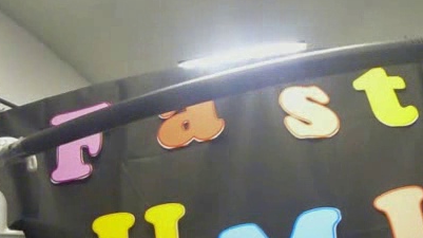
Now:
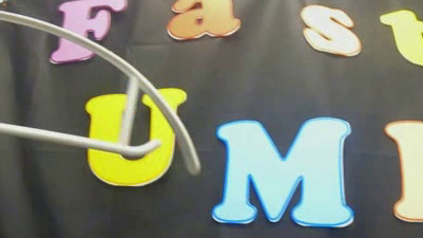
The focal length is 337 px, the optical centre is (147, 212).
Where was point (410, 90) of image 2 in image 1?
[392, 154]
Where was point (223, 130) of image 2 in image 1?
[224, 237]
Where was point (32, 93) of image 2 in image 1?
[38, 215]
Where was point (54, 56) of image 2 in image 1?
[54, 176]
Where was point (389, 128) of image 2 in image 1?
[378, 201]
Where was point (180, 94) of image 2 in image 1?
[179, 208]
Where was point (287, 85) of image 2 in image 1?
[276, 180]
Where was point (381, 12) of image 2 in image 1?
[352, 77]
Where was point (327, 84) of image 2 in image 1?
[313, 169]
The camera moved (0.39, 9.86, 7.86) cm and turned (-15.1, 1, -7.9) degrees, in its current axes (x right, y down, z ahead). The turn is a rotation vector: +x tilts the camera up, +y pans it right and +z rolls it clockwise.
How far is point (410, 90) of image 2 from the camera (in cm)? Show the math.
Match in image 1: (392, 154)
Lens distortion: too large to triangulate
Depth: about 67.3 cm
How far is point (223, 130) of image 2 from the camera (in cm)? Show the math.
Match in image 1: (224, 237)
Lens distortion: too large to triangulate
Depth: about 84.5 cm
